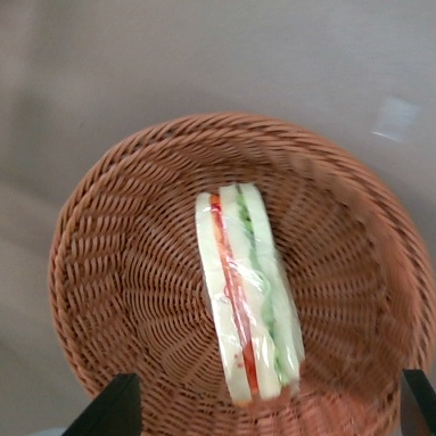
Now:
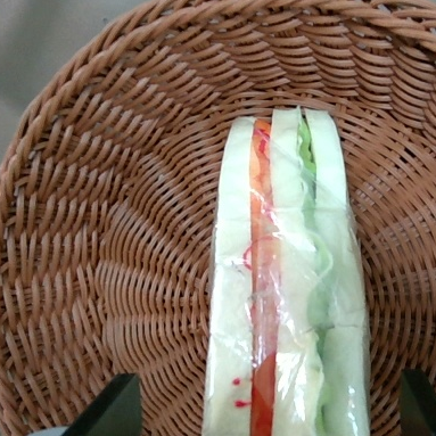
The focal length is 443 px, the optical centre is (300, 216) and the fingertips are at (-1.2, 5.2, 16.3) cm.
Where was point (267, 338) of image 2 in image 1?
[245, 333]
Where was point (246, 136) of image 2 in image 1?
[207, 210]
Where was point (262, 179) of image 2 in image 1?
[223, 241]
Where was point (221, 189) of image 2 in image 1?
[201, 251]
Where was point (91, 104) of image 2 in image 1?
[101, 201]
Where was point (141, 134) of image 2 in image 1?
[134, 207]
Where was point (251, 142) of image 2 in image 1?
[211, 215]
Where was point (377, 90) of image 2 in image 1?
[280, 162]
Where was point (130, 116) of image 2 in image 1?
[125, 200]
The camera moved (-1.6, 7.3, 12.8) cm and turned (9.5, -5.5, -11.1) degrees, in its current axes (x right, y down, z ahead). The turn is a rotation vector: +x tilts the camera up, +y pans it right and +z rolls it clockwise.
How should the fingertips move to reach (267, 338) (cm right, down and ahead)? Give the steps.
Same point in image 1: (245, 333)
Lens distortion: small
Without the rotation = (245, 333) rotated by (-9.5, 5.5, 11.1) degrees = (256, 404)
Shift in y = 404 - 338 = 66 px
Pixels from centre = 404 - 216 = 188 px
Depth = (focal length * move down - pixels from centre * move ahead) / shift = (443 * 7.3 - 188 * 12.8) / 66 = (3233.9 - 2406.4) / 66 = 827.5 / 66 = 12.5 cm
Right of the camera = (x - centre x) * depth / focal length = (267 - 300) * 12.5 / 443 = -0.9 cm
Down from the camera = (y - centre y) * depth / focal length = (338 - 216) * 12.5 / 443 = 3.4 cm
Offset = (right, down, depth) - fingertips = (-0.9, 3.4, 12.5) - (-1.2, 5.2, 16.3) = (0.3, -1.8, -3.8) cm
Between the fingers? no
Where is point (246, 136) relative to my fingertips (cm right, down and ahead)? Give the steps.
Same point in image 1: (207, 210)
Lens distortion: small
Without the rotation = (207, 210) rotated by (-9.5, 5.5, 11.1) degrees = (246, 269)
Shift in y = 269 - 136 = 133 px
Pixels from centre = 269 - 216 = 53 px
Depth = (focal length * move down - pixels from centre * move ahead) / shift = (443 * 7.3 - 53 * 12.8) / 133 = (3233.9 - 678.4) / 133 = 2555.5 / 133 = 19.2 cm
Right of the camera = (x - centre x) * depth / focal length = (246 - 300) * 19.2 / 443 = -2.3 cm
Down from the camera = (y - centre y) * depth / focal length = (136 - 216) * 19.2 / 443 = -3.5 cm
Offset = (right, down, depth) - fingertips = (-2.3, -3.5, 19.2) - (-1.2, 5.2, 16.3) = (-1.1, -8.7, 2.9) cm
Between the fingers? no
